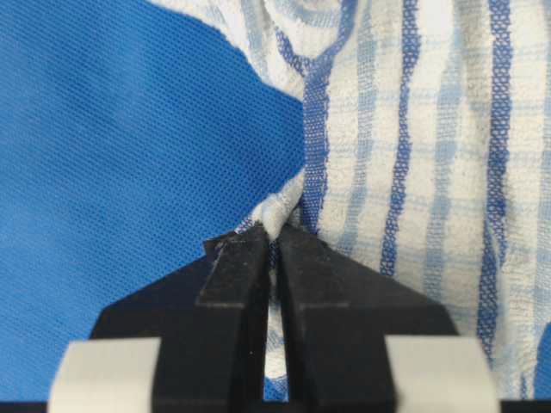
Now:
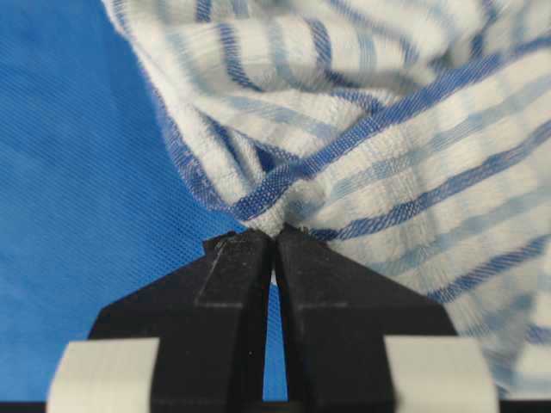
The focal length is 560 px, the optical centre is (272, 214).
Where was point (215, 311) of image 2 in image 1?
on the gripper
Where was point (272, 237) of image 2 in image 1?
moved
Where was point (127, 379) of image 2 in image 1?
on the gripper
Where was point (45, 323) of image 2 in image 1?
out of view
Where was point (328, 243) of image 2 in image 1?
moved
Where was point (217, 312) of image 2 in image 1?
on the gripper
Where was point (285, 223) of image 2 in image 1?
moved
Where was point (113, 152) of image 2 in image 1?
out of view
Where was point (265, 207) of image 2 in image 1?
moved
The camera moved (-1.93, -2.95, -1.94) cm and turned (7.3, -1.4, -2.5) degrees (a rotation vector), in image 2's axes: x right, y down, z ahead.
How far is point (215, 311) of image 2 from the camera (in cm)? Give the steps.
In image 1: it moves with the camera, so can't triangulate
Estimated depth ≈ 8.8 cm
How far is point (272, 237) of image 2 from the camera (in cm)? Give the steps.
In image 1: it moved, so can't triangulate
Estimated depth ≈ 14.3 cm
